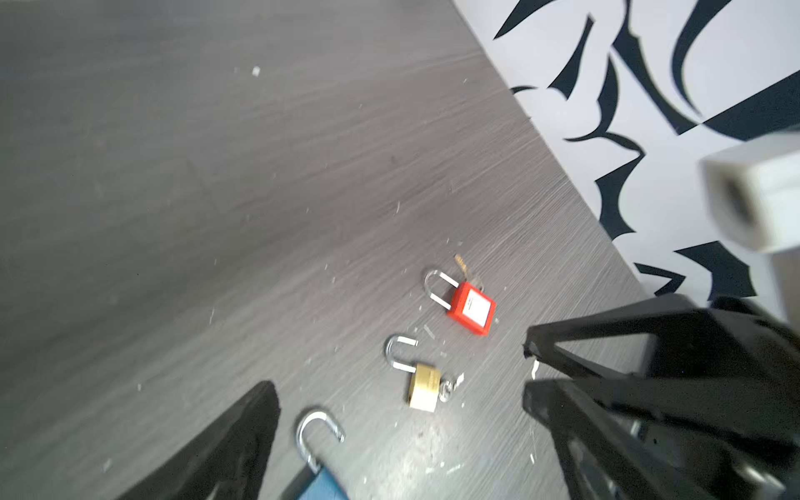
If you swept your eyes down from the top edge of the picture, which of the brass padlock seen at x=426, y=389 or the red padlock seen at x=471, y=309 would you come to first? The red padlock.
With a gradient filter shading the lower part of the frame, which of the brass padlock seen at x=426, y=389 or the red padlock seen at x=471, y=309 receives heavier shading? The brass padlock.
